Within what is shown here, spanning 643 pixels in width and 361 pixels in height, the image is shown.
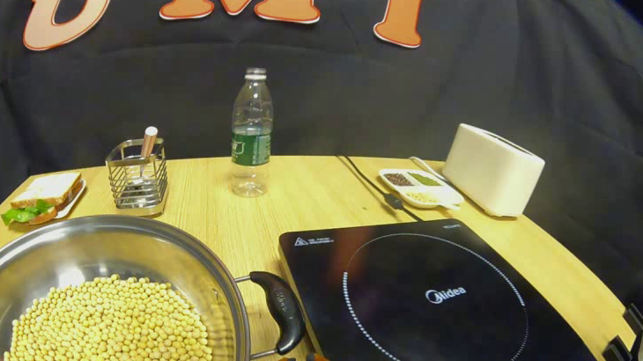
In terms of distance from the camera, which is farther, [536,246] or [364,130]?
[364,130]

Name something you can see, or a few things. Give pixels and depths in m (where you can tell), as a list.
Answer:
- black induction cooktop (440,316): 0.188 m
- water bottle (252,132)
- cord (394,202)
- steel pot (0,291)
- wire holder (136,175)
- sandwich plate (41,193)

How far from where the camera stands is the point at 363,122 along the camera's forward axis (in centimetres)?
74.8

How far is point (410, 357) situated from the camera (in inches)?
5.93

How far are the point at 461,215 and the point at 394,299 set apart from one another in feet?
1.08

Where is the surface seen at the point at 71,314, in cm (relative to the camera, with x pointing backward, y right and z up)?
(-15.3, -23.1, -12.8)

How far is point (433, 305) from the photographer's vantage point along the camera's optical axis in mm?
199

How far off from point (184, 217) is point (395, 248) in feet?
0.97

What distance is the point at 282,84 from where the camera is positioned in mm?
645

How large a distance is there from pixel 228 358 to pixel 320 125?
64.9 cm

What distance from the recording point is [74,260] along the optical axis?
19.5 centimetres

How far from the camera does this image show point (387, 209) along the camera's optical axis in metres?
0.46

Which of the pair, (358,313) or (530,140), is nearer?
(358,313)

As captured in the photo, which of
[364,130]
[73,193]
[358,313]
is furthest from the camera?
[364,130]

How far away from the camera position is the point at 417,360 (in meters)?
0.15

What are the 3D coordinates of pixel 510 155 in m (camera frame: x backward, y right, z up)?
(-0.434, 0.346, 0.068)

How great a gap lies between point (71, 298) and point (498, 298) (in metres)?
0.42

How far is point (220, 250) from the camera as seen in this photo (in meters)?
0.32
